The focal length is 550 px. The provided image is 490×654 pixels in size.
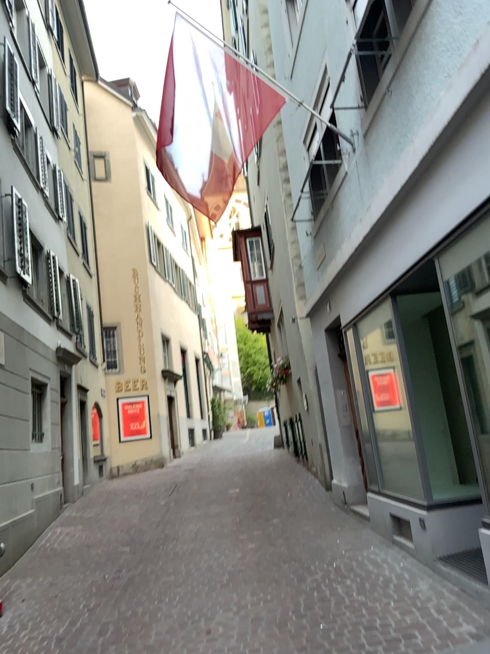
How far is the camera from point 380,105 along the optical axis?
15.4 ft

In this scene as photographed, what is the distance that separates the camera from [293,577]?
4.72 meters

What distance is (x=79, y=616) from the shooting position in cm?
462

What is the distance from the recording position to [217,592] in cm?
465

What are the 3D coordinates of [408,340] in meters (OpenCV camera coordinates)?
(1.40, 0.13, 4.71)

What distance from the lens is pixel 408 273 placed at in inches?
167

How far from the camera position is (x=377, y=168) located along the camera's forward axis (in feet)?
15.2

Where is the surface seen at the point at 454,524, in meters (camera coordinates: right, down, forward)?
(1.69, 1.61, 4.45)

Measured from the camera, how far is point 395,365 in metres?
4.93

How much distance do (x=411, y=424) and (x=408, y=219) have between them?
1.71 metres

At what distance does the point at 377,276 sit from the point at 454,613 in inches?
107

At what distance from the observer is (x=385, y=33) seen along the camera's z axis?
4195 mm

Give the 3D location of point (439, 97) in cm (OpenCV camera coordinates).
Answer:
(117, -138, 331)

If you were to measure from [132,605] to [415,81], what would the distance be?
468cm

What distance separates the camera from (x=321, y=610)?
398 cm
